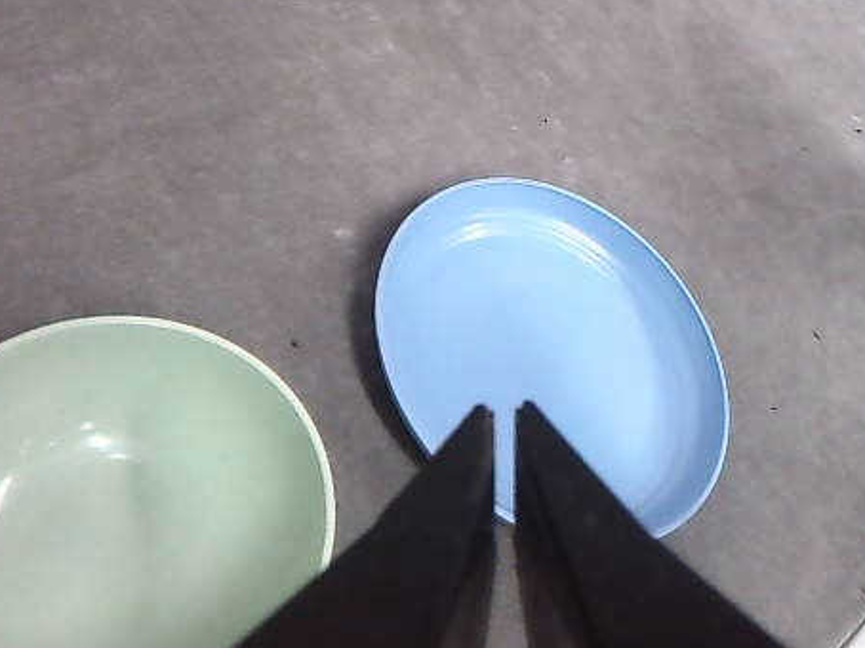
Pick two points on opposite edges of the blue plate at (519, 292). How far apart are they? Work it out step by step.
Real span ~ 19.9 cm
Edges: (403, 225), (705, 496)
Span in the image = sqrt((705 - 403)**2 + (496 - 225)**2) = 406 px
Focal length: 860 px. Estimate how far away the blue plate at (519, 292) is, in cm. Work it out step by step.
Depth = focal length * real span / span in the image = 860 * 19.9 / 406 = 42.2 cm
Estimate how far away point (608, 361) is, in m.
0.466
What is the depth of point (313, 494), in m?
0.323
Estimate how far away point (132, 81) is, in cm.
43.5
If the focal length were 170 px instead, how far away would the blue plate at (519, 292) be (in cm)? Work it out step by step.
Depth = focal length * real span / span in the image = 170 * 19.9 / 406 = 8.3 cm
